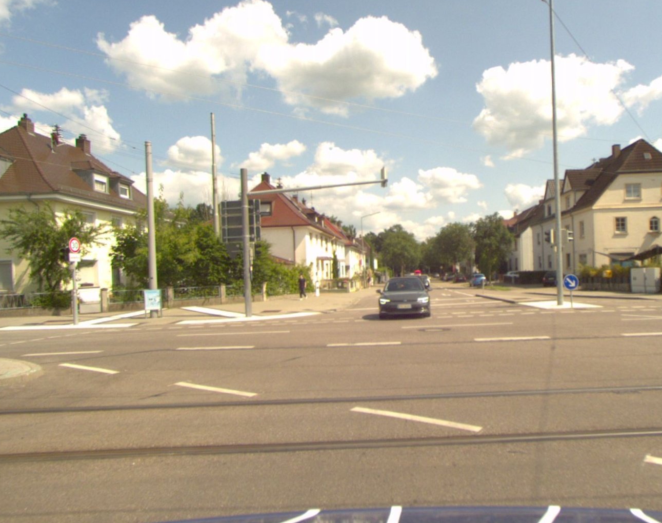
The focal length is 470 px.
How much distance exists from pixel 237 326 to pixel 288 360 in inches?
357

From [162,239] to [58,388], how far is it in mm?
18842

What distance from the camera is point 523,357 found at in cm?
752

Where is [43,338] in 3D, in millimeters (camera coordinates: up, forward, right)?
(-2525, 16678, -9125)

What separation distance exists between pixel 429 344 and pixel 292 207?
36853mm

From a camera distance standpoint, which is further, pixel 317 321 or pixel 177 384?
pixel 317 321

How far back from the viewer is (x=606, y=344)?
26.6ft

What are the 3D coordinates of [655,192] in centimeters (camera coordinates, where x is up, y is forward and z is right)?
(619, 3800, 2899)

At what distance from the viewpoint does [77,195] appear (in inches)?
1108

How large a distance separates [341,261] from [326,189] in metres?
42.3

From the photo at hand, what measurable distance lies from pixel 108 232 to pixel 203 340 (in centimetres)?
2135

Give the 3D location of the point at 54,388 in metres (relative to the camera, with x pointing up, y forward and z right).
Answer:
(-1.92, 7.64, -4.05)

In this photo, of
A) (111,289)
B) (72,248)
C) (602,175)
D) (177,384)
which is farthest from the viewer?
(602,175)

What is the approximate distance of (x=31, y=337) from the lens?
17126 millimetres

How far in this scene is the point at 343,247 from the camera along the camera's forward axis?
214ft

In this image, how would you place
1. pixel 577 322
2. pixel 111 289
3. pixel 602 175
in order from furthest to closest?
pixel 602 175 → pixel 111 289 → pixel 577 322

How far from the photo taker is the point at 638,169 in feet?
125

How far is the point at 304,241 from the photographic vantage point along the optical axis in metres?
43.6

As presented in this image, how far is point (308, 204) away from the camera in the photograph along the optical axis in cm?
6544

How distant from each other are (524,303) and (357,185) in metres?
9.06

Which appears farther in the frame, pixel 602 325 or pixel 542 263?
pixel 542 263

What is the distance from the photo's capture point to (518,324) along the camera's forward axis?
12060 mm

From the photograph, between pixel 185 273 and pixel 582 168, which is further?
pixel 582 168
